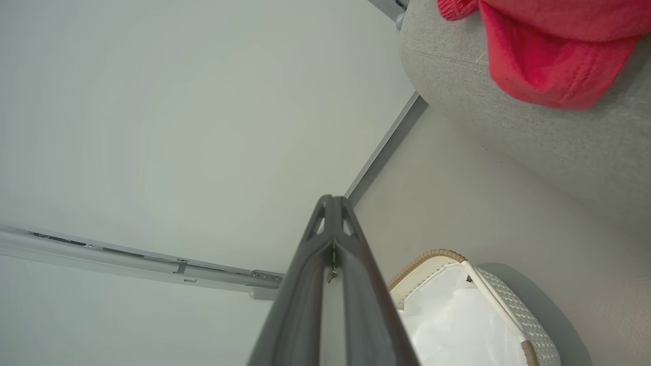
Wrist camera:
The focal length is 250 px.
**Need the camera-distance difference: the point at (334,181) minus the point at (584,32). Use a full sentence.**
Seen from the camera, the point at (334,181) lies further off than the point at (584,32) by about 70.1 cm.

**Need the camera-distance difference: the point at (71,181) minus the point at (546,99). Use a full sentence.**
Seen from the camera, the point at (71,181) lies further off than the point at (546,99) by about 50.5 cm.

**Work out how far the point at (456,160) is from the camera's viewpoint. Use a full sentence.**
The camera sees the point at (456,160) at a depth of 59.6 cm.

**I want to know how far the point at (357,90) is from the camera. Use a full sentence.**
Looking through the camera, the point at (357,90) is about 66.6 cm away.

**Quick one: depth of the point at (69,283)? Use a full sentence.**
The camera sees the point at (69,283) at a depth of 60.7 cm.

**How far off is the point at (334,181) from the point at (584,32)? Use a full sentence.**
A straight line from the point at (584,32) to the point at (334,181) would be 71.1 cm long.

